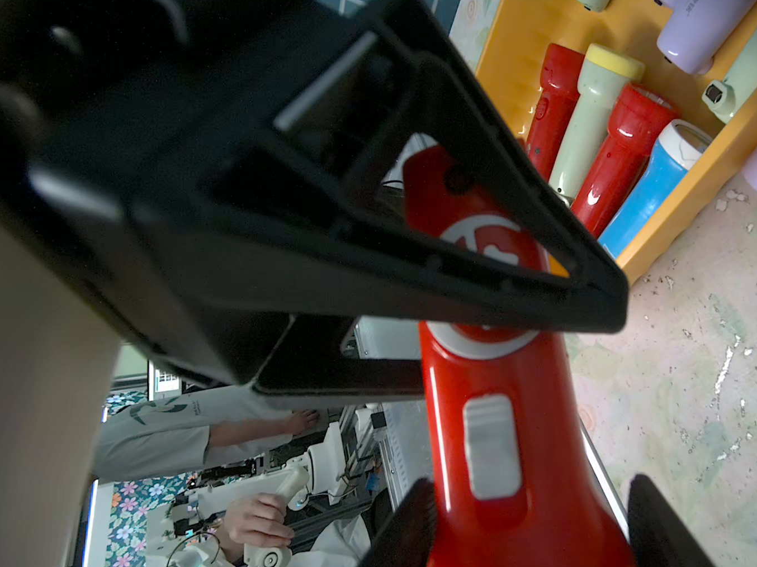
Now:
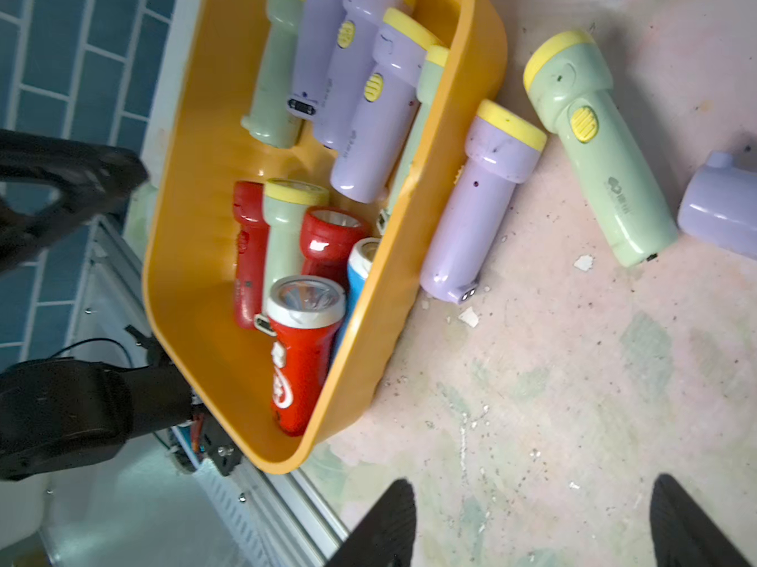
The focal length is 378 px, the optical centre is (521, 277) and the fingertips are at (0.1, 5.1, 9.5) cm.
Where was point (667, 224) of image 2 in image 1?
out of view
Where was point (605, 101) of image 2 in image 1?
out of view
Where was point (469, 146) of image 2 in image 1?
out of view
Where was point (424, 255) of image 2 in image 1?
out of view
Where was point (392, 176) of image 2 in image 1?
[726, 44]
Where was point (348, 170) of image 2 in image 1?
[685, 29]
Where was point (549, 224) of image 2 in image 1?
out of view
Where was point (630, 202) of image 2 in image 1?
out of view
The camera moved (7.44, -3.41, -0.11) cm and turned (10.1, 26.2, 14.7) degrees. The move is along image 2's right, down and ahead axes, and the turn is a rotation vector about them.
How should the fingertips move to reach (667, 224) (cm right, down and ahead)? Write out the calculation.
In image 1: out of view, so can't triangulate
Depth ≈ 19.5 cm
Right of the camera ≈ 7.5 cm
Down from the camera ≈ -2.5 cm
From the fingertips = (right, down, depth) - fingertips = (7.5, -2.5, 19.5) - (0.1, 5.1, 9.5) = (7.4, -7.6, 10.0) cm
Between the fingers? no
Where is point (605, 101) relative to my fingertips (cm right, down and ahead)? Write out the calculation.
In image 1: out of view, so can't triangulate
Depth ≈ 20.2 cm
Right of the camera ≈ 4.5 cm
Down from the camera ≈ -8.8 cm
From the fingertips = (right, down, depth) - fingertips = (4.5, -8.8, 20.2) - (0.1, 5.1, 9.5) = (4.4, -13.9, 10.7) cm
Between the fingers? no
